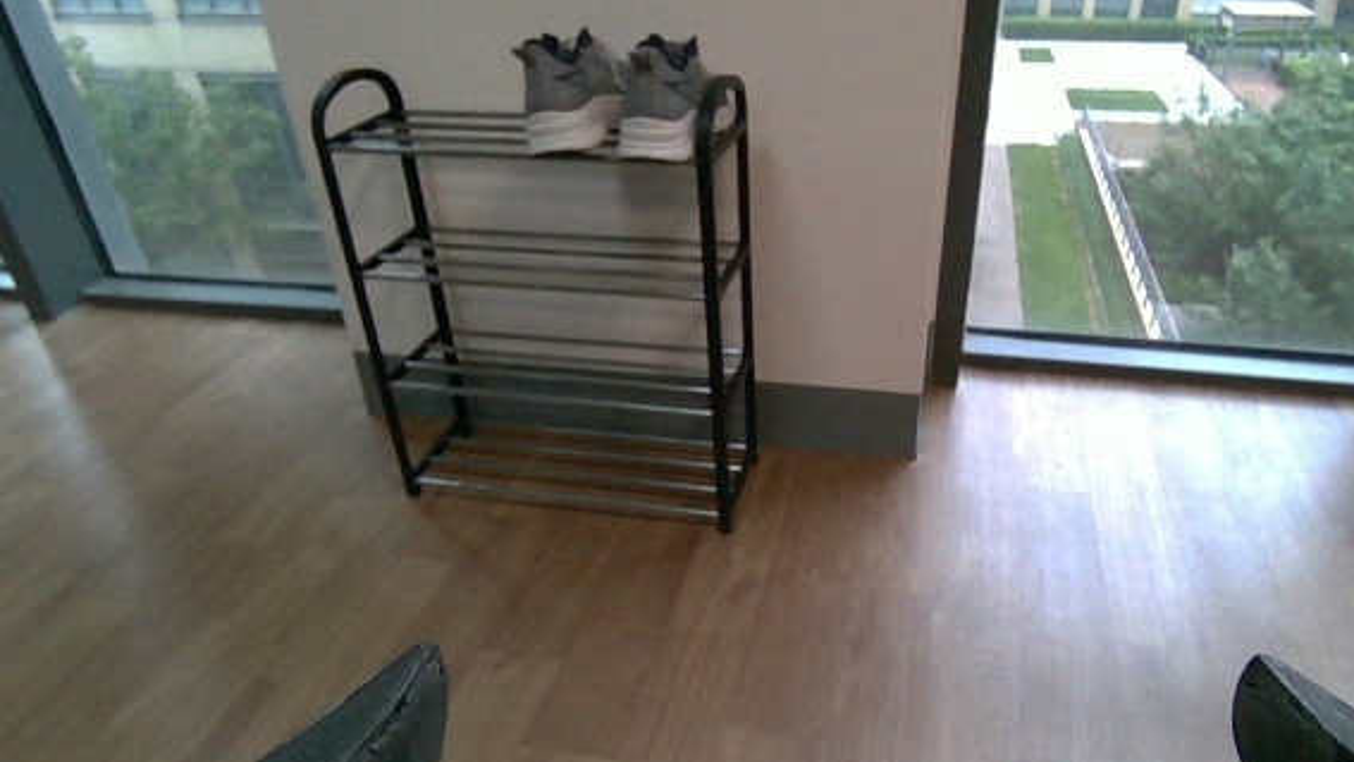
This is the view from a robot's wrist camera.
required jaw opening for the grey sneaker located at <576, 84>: 11.0cm
